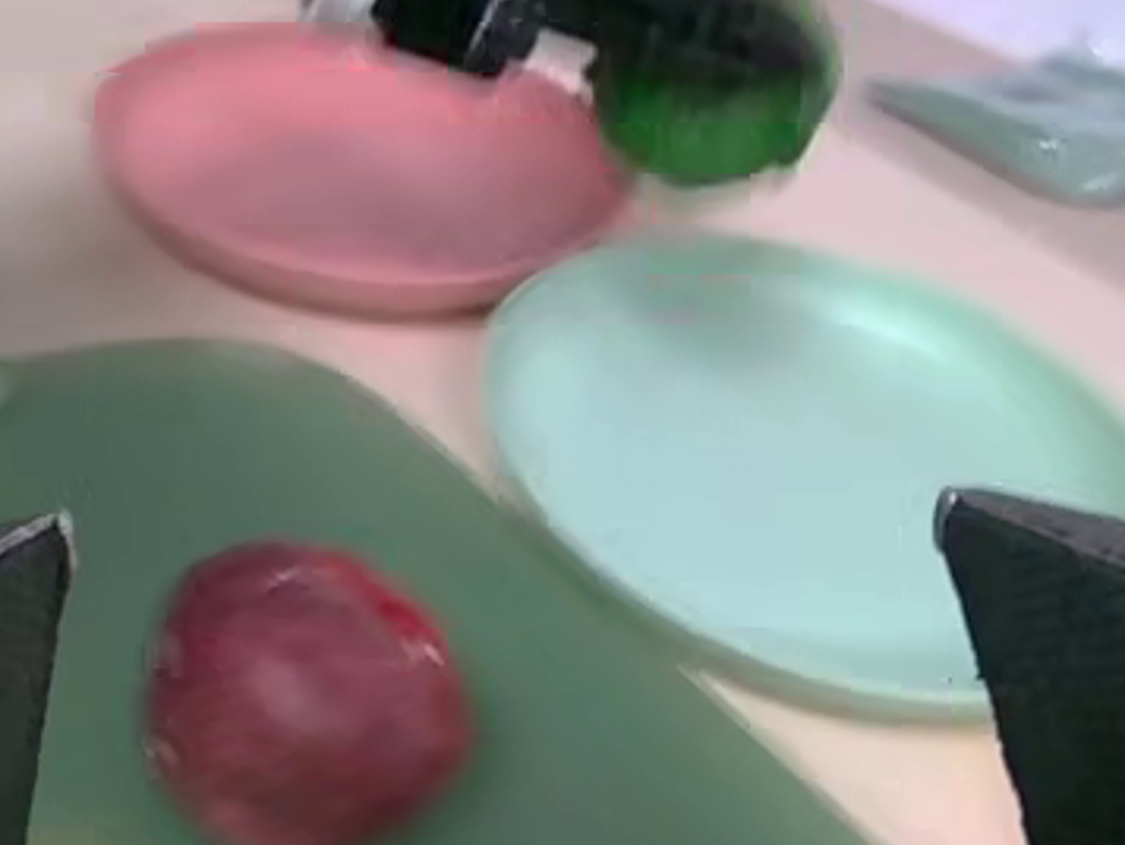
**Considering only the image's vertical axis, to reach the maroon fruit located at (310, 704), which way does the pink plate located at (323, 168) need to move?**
down

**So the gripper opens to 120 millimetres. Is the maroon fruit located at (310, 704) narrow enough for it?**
yes

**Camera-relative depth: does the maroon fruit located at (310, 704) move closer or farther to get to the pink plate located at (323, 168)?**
farther

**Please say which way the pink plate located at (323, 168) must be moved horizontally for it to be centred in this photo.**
right

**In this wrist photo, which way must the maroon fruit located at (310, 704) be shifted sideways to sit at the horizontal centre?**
right

